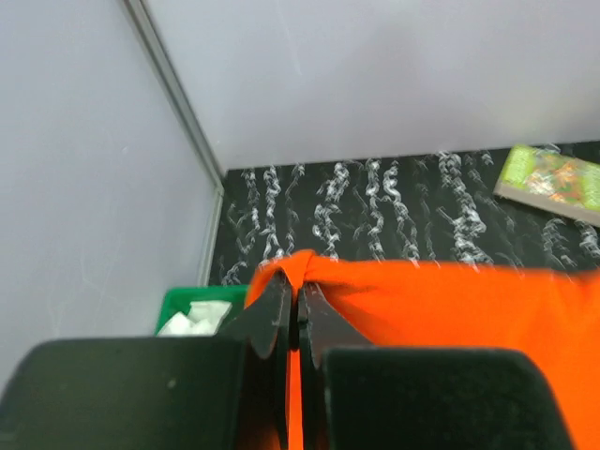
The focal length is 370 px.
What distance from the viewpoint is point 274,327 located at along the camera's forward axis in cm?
8.3

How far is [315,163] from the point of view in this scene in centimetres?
84.7

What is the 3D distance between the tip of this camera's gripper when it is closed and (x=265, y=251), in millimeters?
585

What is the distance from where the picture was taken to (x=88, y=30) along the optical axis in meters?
0.465

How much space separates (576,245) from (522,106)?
0.284 meters

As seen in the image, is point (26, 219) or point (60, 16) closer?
point (26, 219)

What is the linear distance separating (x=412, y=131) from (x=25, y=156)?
0.669 meters

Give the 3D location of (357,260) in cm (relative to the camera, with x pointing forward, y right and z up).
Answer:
(69.2, 10.6, -6.0)

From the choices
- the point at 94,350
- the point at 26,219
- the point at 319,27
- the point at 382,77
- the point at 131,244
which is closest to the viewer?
the point at 94,350

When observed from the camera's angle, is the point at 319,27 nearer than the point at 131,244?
No

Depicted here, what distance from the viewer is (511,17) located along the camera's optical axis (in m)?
0.573

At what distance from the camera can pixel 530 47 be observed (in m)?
0.614

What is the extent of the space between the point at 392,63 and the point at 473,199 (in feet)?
1.028

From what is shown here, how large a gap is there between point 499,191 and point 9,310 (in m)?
0.788

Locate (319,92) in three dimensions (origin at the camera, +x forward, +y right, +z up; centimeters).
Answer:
(69.4, 3.4, 25.9)

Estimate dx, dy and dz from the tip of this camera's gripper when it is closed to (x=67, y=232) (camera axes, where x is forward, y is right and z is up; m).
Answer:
(0.271, -0.269, 0.014)

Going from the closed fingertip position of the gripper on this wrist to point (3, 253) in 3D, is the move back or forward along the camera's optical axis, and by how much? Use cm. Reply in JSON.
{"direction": "forward", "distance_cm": 19.1}

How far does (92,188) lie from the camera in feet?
1.523

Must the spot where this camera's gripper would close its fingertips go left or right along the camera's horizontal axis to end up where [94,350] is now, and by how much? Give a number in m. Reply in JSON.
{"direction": "left", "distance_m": 0.018}

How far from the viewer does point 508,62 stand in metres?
0.638

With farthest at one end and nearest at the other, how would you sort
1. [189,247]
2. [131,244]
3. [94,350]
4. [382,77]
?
[189,247]
[382,77]
[131,244]
[94,350]

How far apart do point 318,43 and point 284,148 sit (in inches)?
10.02

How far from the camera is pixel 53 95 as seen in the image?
40.7 centimetres

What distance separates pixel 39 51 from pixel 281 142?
477 mm

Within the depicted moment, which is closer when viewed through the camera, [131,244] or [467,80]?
[131,244]

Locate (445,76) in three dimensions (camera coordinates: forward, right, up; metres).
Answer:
(0.663, 0.264, 0.278)

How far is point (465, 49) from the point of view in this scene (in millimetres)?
618
